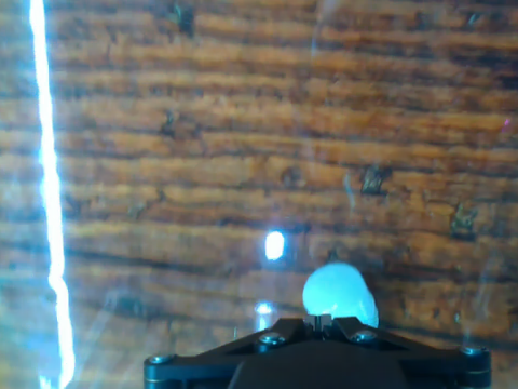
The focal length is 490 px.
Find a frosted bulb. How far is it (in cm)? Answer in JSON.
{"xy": [338, 296], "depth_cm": 35.1}
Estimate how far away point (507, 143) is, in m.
0.35
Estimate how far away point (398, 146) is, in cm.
35.2
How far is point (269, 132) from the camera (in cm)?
35.2
